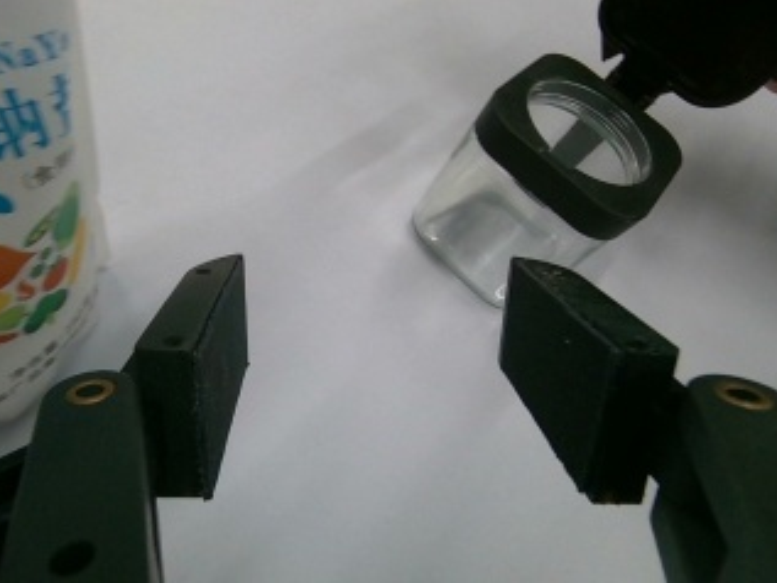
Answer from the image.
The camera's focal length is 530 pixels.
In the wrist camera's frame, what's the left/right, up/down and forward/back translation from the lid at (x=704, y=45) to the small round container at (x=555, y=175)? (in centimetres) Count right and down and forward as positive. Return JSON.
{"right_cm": -7, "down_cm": 6, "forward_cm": -2}
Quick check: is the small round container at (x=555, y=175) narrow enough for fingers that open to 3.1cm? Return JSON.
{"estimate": false}
